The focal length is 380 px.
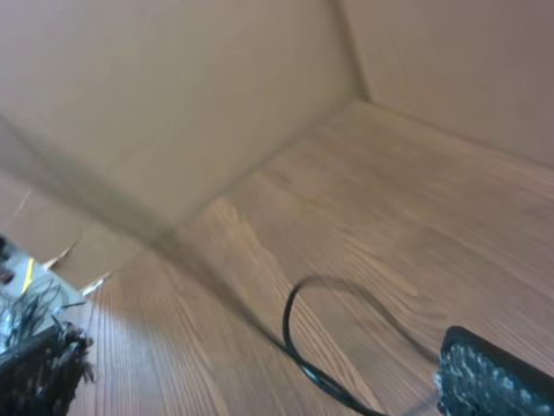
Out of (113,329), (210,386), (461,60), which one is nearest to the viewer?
(210,386)

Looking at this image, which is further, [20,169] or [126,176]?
[126,176]

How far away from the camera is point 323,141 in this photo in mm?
802

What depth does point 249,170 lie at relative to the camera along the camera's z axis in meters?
0.847

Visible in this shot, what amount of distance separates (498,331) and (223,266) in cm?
42.1

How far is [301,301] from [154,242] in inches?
16.35

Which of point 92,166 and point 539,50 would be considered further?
point 92,166

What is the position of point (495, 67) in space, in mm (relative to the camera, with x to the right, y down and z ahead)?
(288, -185, 497)

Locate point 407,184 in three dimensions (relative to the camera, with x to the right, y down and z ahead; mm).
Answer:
(211, -38, 610)

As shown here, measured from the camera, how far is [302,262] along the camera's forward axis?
0.589 meters

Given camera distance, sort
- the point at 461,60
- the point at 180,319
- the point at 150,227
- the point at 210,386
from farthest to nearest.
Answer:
the point at 150,227, the point at 180,319, the point at 461,60, the point at 210,386

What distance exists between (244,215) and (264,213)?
0.048 metres

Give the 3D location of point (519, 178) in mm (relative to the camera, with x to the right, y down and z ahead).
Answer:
(336, -41, 524)

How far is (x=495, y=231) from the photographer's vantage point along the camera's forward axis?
0.485 meters

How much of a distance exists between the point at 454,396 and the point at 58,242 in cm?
79.2

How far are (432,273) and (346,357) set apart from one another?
0.499 feet

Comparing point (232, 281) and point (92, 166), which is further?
point (92, 166)

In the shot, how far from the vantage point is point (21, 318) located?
2.570 meters

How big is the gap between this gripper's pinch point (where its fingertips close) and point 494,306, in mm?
415

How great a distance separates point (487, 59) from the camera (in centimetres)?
50.0

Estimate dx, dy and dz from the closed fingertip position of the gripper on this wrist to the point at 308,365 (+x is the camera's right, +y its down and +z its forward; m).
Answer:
(0.042, 0.161, 0.371)

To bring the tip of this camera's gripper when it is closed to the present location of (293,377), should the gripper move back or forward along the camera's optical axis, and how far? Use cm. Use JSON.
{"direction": "forward", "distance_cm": 36.8}

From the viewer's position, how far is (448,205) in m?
0.546

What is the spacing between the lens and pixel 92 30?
599 mm

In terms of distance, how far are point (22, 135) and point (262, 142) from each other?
45.3 cm

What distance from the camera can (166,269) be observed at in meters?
0.729

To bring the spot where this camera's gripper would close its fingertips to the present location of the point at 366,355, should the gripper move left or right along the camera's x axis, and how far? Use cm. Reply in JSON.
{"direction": "right", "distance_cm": 10.8}
